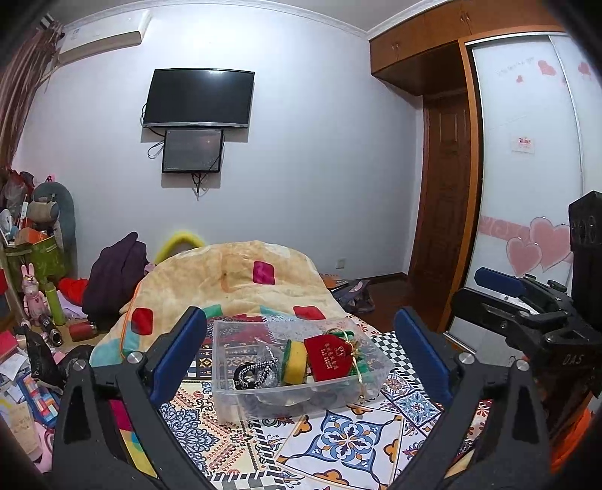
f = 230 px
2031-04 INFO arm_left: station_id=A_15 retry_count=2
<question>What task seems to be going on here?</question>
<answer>Robot arms seem to be sorting or picking up small items in a clear plastic container.</answer>
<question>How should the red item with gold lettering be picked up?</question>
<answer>Pinch it gently from above</answer>
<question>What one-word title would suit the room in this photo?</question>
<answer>Bedroom</answer>
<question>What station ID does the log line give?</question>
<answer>A_15</answer>
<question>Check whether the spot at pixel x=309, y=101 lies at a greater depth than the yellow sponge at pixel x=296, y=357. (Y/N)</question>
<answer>Y</answer>
